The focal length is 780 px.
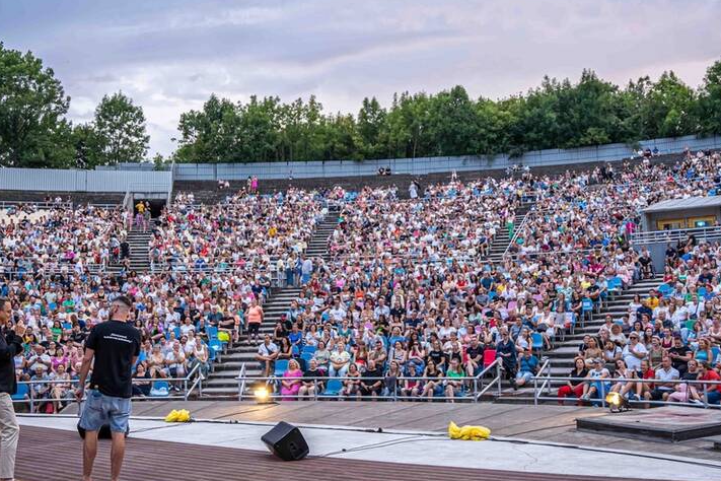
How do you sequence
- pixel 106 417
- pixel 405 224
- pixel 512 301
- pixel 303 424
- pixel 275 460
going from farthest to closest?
pixel 405 224 > pixel 512 301 > pixel 303 424 > pixel 275 460 > pixel 106 417

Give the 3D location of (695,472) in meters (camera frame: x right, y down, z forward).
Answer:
(3.26, 2.25, 7.34)

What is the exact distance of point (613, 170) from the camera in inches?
1507

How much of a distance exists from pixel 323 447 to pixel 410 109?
5129cm

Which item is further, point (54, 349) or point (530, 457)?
point (54, 349)

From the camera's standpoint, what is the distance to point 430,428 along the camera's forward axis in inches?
441

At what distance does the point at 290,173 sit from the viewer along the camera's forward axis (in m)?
45.5

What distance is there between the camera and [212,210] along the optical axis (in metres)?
37.7

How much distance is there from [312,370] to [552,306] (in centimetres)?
566

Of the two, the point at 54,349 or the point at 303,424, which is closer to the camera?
the point at 303,424

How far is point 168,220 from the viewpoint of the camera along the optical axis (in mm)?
35058

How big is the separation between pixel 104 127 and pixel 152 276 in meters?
43.9

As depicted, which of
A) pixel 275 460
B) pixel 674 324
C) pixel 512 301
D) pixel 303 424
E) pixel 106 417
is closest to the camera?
pixel 106 417

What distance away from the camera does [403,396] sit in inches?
589

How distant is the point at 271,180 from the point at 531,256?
2219 cm

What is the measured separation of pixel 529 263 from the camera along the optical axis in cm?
2356

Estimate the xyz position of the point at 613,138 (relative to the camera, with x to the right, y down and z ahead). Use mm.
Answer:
(16687, -6736, 51329)

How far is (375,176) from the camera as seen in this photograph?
44573 mm

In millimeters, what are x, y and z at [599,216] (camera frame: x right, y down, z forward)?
(8854, -888, 28606)

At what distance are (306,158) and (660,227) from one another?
34.7 metres

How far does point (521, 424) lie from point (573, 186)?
26089 millimetres

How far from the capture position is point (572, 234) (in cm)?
2540
